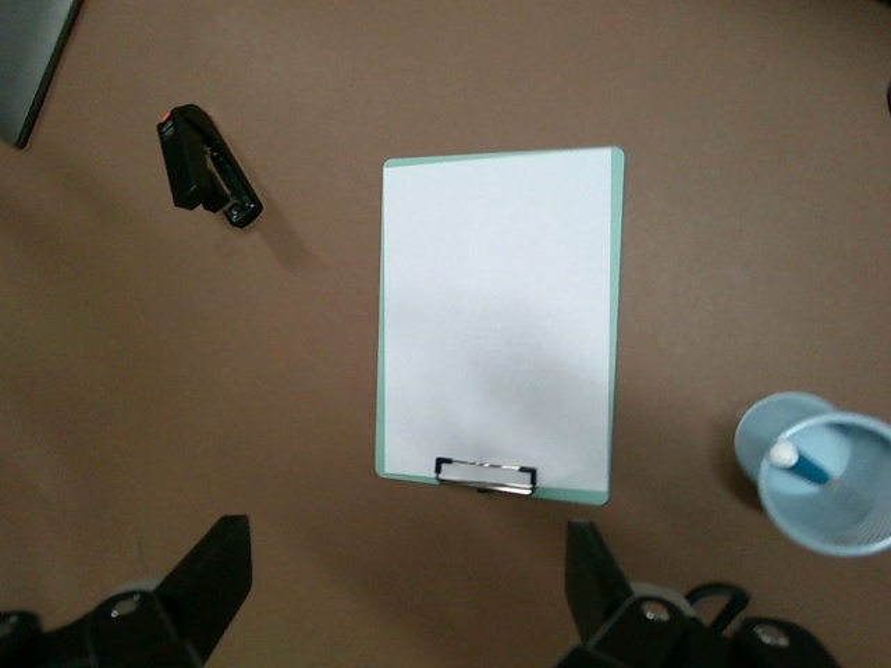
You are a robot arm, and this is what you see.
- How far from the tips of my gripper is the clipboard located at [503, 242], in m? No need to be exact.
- 0.36 m.
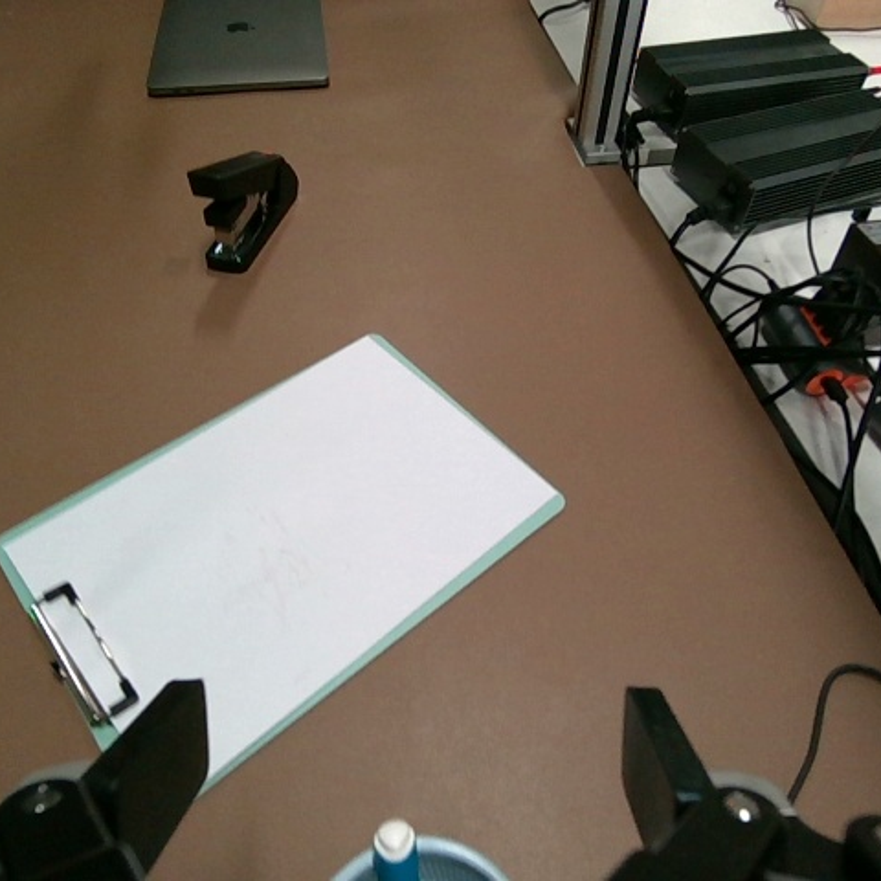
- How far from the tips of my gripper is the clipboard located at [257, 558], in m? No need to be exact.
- 0.31 m.
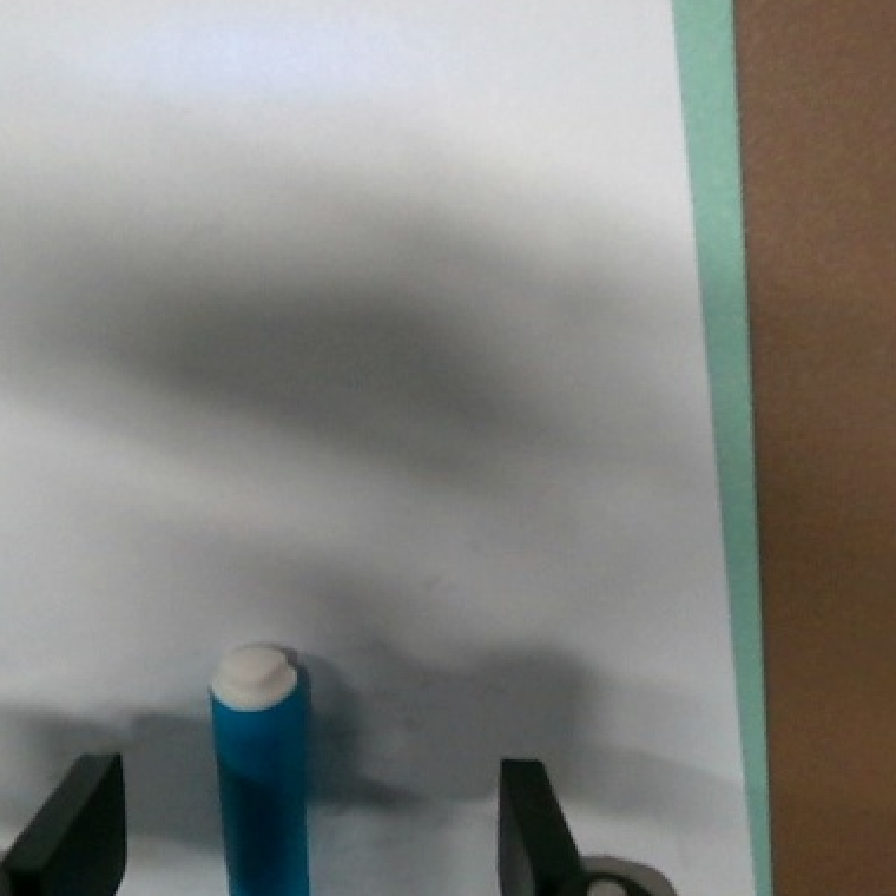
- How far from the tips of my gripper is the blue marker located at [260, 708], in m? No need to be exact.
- 0.02 m.
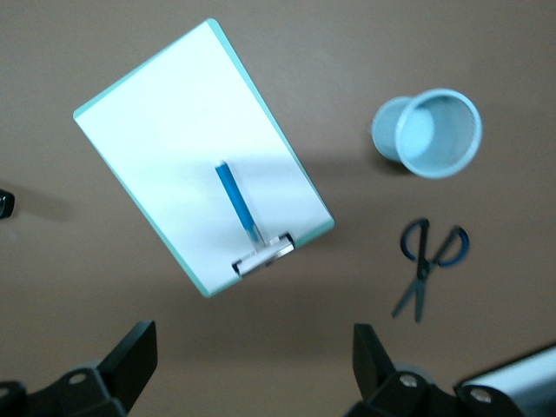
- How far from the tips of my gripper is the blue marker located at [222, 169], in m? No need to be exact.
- 0.30 m.
